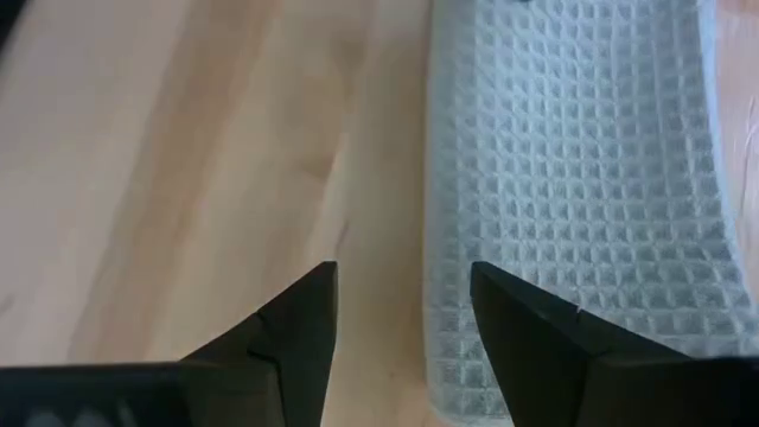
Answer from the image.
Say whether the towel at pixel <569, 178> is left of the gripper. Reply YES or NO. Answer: NO
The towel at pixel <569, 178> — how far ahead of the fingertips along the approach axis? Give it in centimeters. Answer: 4.6 cm
